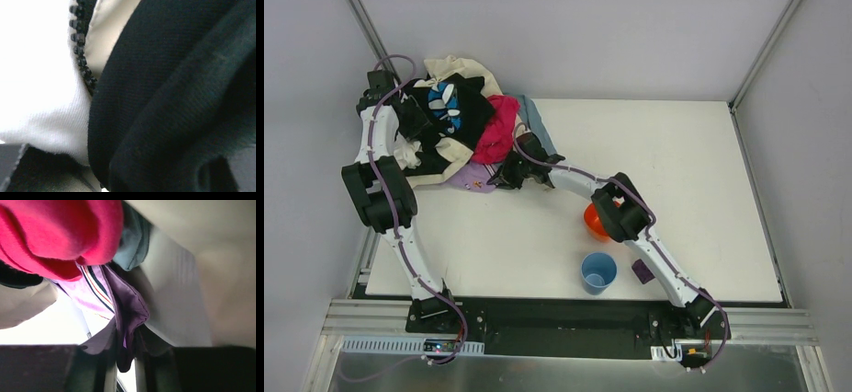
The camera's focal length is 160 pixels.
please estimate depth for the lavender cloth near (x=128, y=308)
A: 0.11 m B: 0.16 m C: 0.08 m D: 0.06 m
A
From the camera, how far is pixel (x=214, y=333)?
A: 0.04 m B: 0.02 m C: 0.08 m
C
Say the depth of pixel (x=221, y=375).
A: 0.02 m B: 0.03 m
B
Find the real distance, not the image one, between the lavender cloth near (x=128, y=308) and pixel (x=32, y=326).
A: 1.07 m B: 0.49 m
B
